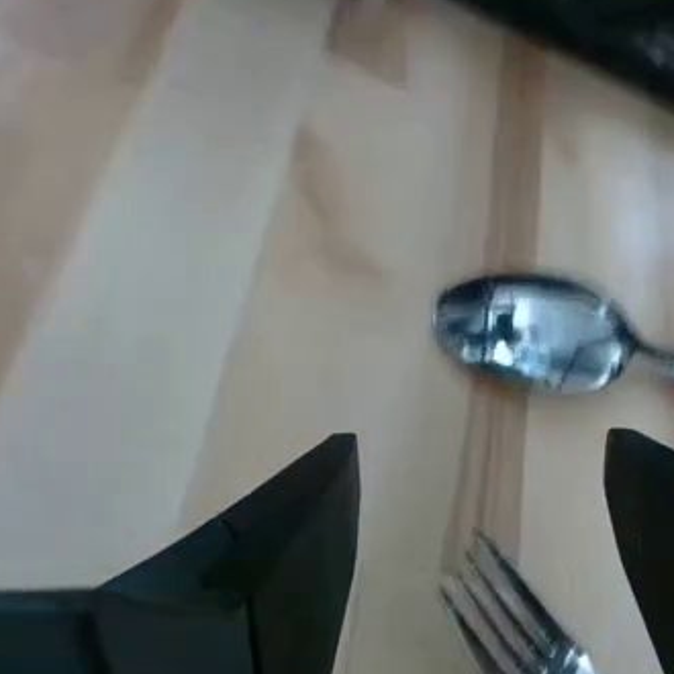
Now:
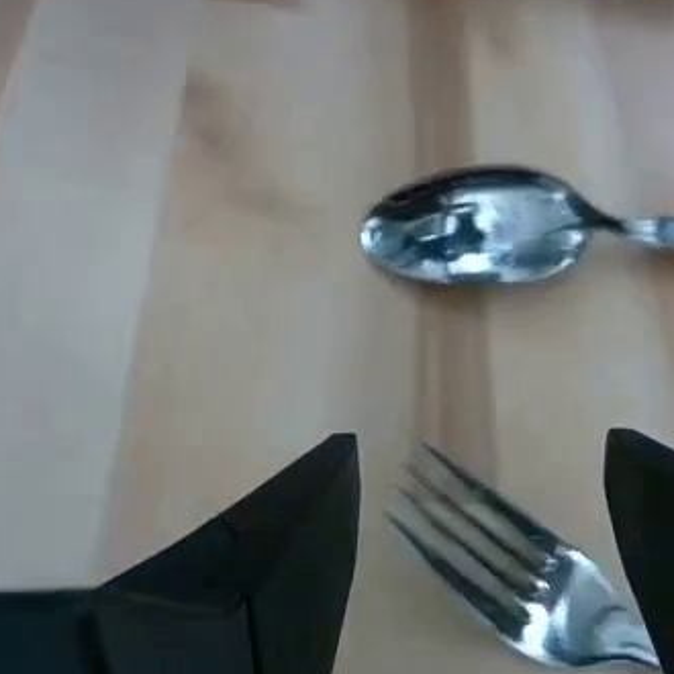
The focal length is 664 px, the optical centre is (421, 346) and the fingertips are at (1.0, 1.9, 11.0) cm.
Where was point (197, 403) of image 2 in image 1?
[266, 447]
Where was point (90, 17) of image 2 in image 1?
[220, 53]
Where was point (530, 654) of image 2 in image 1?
out of view
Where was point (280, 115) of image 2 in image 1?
[375, 184]
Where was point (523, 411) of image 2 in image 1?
[548, 509]
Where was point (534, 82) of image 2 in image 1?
[594, 197]
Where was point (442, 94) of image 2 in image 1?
[516, 191]
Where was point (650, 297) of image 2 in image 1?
[665, 423]
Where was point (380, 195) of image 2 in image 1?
[454, 275]
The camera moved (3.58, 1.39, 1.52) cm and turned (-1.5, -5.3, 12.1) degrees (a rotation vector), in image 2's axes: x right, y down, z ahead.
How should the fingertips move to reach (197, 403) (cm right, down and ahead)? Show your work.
In image 1: (266, 447)
Lens distortion: small
Corrected for the turn = (266, 447) rotated by (1.5, 5.3, -12.1) degrees = (352, 451)
Disparity in x = 352 − 197 = 155 px
Pixels from centre = 352 − 421 = -69 px
Depth = (focal length × move right − pixels from centre × move ahead) / disparity = (664 × 3.58 − (-69) × 1.52) / 155 = (2377.12 − (-104.88)) / 155 = 2482 / 155 = 16.0 cm
Right of the camera = (x − centre x) × depth / focal length = (197 − 421) × 16.0 / 664 = -5.4 cm
Down from the camera = (y − centre y) × depth / focal length = (403 − 346) × 16.0 / 664 = 1.4 cm
From the fingertips = (right, down, depth) − fingertips = (-5.4, 1.4, 16.0) − (1.0, 1.9, 11.0) = (-6.4, -0.5, 5.0) cm
If I closed now, would that point be between the fingertips? no
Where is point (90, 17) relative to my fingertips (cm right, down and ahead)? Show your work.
In image 1: (220, 53)
Lens distortion: small
Corrected for the turn = (220, 53) rotated by (1.5, 5.3, -12.1) degrees = (226, 82)
Disparity in x = 226 − 90 = 136 px
Pixels from centre = 226 − 421 = -195 px
Depth = (focal length × move right − pixels from centre × move ahead) / disparity = (664 × 3.58 − (-195) × 1.52) / 136 = (2377.12 − (-296.4)) / 136 = 2673.52 / 136 = 19.7 cm
Right of the camera ≈ -9.9 cm
Down from the camera ≈ -9.9 cm
From the fingertips = (right, down, depth) − fingertips = (-9.9, -9.9, 19.7) − (1.0, 1.9, 11.0) = (-10.9, -11.8, 8.7) cm
If I closed now, would that point be between the fingertips? no
